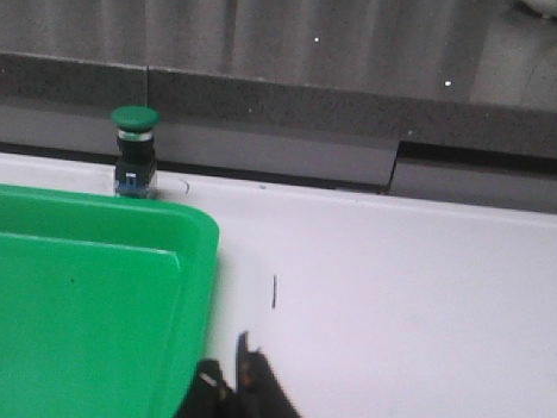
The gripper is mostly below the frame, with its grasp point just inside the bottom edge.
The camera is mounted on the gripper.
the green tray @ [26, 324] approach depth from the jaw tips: 21 centimeters
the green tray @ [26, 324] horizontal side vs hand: left
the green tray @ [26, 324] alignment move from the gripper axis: left 12 centimeters and down 10 centimeters
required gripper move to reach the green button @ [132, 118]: left 8 centimeters, up 0 centimeters and forward 36 centimeters
